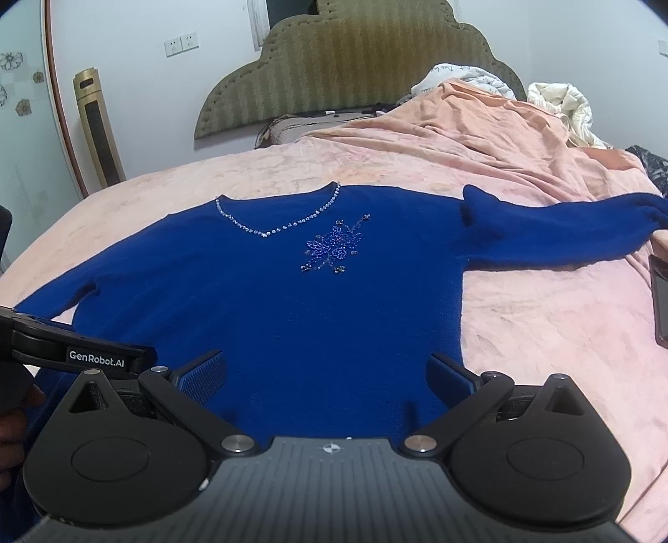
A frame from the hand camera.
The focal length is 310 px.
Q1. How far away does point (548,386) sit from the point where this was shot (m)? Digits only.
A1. 0.074

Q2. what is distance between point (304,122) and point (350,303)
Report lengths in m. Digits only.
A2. 1.199

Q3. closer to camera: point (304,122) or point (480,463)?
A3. point (480,463)

